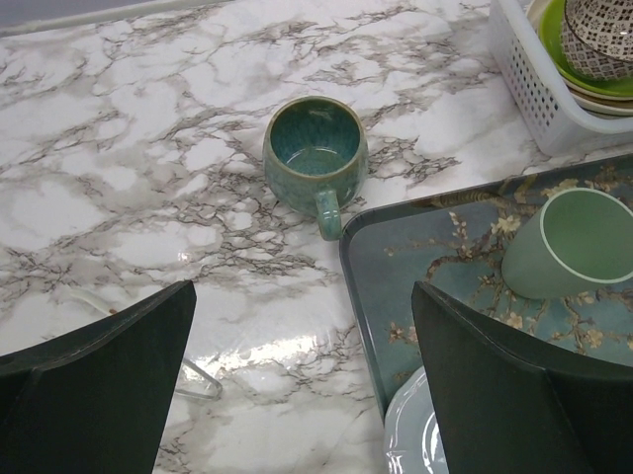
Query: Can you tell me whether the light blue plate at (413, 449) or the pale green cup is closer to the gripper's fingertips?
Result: The light blue plate
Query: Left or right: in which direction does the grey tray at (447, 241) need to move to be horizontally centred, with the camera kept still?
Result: Left
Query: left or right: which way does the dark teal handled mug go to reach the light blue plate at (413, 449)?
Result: Right
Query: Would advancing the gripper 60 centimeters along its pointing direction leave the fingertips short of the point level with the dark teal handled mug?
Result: No
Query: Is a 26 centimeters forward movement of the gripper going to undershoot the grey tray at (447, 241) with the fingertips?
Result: No
